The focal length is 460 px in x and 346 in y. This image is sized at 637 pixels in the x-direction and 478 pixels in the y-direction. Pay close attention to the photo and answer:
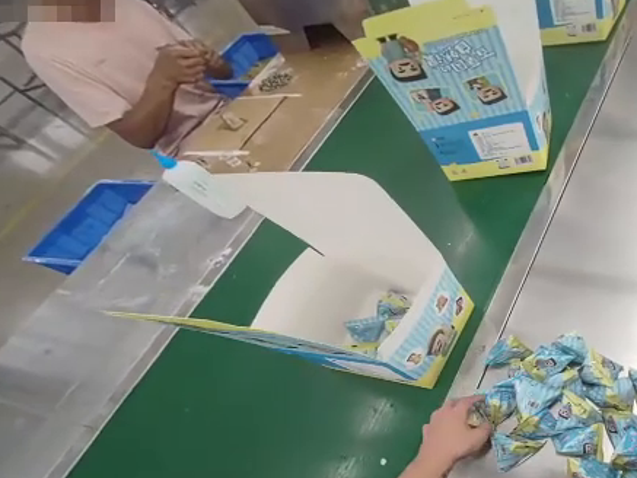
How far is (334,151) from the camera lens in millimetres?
1284

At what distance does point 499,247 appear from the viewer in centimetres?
82.6

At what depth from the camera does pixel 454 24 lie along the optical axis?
707 millimetres

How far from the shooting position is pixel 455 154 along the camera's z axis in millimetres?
913

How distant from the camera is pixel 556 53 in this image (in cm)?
109.6

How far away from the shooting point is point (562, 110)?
0.989 metres

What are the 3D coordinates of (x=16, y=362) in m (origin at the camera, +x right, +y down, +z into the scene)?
(-0.644, 0.388, 1.305)

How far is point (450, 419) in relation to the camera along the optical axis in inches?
19.73

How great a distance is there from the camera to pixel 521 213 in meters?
0.849

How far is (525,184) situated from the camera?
2.891 feet

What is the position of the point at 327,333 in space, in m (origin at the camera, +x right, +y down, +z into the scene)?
(0.003, 0.196, 0.782)

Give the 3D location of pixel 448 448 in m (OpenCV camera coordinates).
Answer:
(0.120, 0.295, 0.443)
